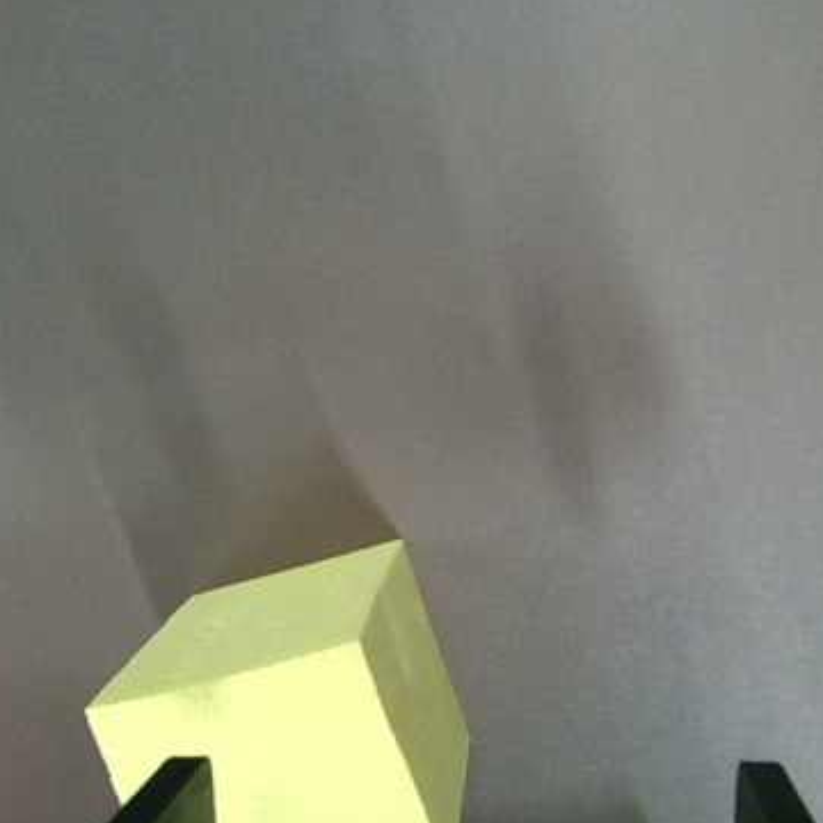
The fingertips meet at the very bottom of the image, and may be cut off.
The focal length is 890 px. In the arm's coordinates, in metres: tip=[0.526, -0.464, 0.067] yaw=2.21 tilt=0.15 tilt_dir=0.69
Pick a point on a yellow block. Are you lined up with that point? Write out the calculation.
Yellow block: pixel (284, 753)
Where the gripper would land: (489, 645)
Gap right in the picture ≈ -0.038 m
Gap up in the picture ≈ 0.006 m, ignoring height (the point only appears below the landing spot because of the viewpoint)
Picture right, in the arm's axes = (cos(yaw), sin(yaw)) = (cos(2.21), sin(2.21)) = (-0.597, 0.803)
Picture up, in the arm's axes = (-sin(yaw), cos(yaw)) = (-0.803, -0.597)
Move = gap right × picture right + gap up × picture up = -0.038 × (-0.597, 0.803) + 0.006 × (-0.803, -0.597) = (0.018, -0.034) m
Goal = tip + move = (0.526, -0.464) + (0.018, -0.034) = (0.544, -0.498) m
Length of the move = √(0.018² + (-0.034)²) = 0.038 m
Lined up (within 0.02 m)? 0.038 ≥ 0.02, so no
